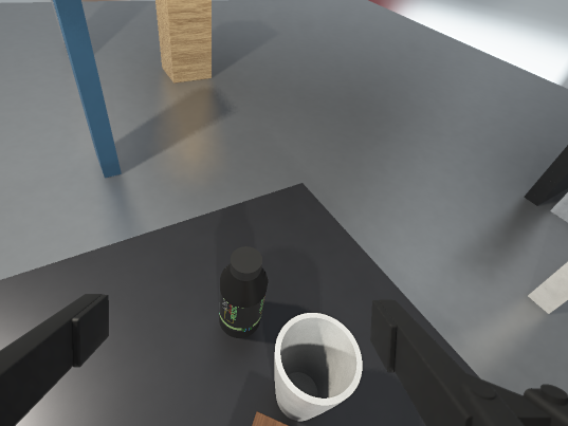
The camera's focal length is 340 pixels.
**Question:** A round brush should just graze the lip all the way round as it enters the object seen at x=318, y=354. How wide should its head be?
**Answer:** 63 mm

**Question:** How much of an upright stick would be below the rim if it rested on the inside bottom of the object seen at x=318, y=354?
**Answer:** 93 mm

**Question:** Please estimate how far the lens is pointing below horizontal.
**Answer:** 46 deg

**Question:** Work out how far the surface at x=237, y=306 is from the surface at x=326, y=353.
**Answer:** 95 mm

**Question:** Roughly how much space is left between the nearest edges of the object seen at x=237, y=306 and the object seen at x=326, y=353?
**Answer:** 42 mm

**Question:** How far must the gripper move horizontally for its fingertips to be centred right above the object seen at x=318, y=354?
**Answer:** 87 mm

